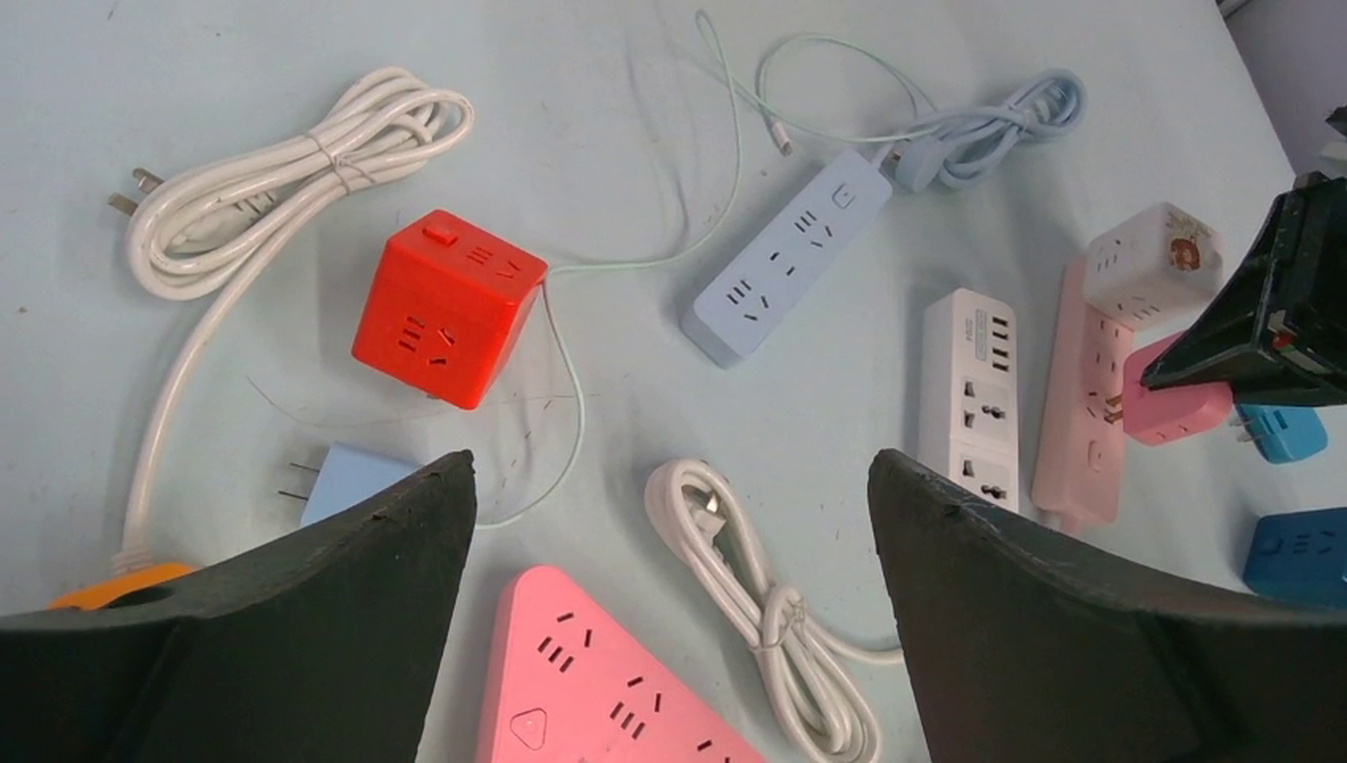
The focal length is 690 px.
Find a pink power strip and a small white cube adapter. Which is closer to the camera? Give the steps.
Pink power strip: pixel (586, 703), depth ≈ 28.6 cm
Small white cube adapter: pixel (1152, 261), depth ≈ 42.1 cm
Depths: 28.6 < 42.1
Answer: pink power strip
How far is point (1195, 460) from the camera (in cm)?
49.2
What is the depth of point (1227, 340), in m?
0.363
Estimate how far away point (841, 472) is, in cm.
39.8
